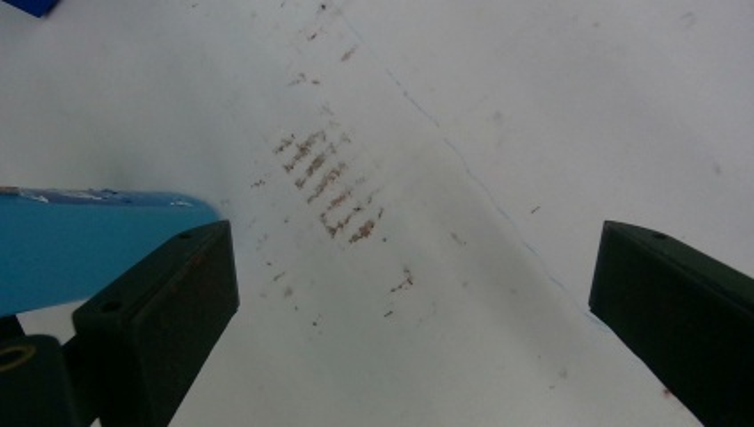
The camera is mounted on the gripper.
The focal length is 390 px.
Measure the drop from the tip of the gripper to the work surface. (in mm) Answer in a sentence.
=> I'd estimate 84 mm.
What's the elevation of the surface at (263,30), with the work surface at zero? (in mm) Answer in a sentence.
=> Its height is 0 mm.
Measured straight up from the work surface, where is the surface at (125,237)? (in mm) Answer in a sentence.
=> Its height is 65 mm.
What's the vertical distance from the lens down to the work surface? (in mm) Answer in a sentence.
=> It's 195 mm up.
